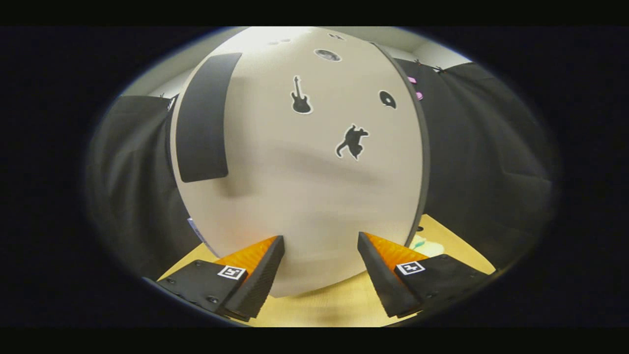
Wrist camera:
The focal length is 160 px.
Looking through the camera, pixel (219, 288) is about 51 millimeters away.
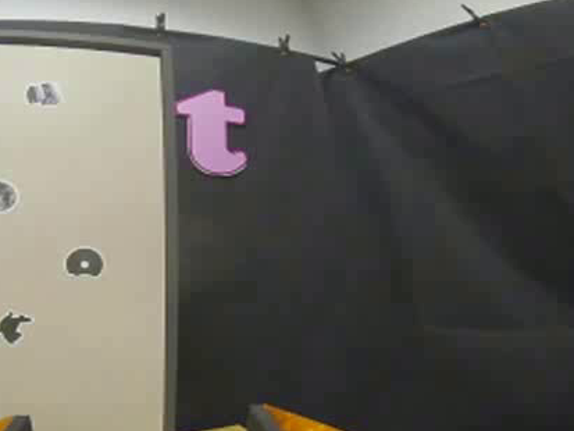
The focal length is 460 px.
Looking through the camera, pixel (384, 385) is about 1312 millimeters away.
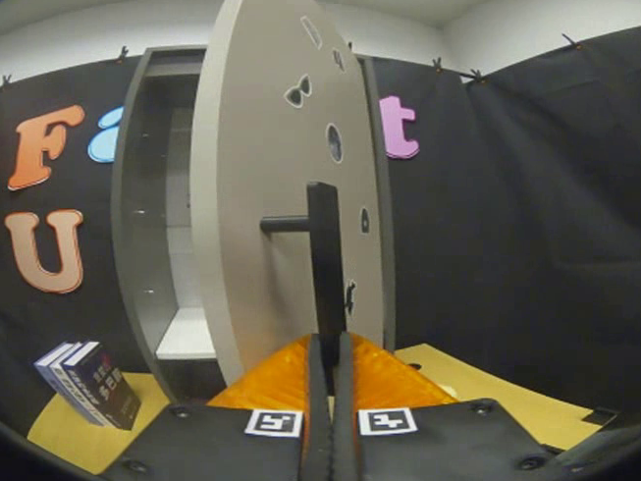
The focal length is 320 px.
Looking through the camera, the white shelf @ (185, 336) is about 577 millimeters away.
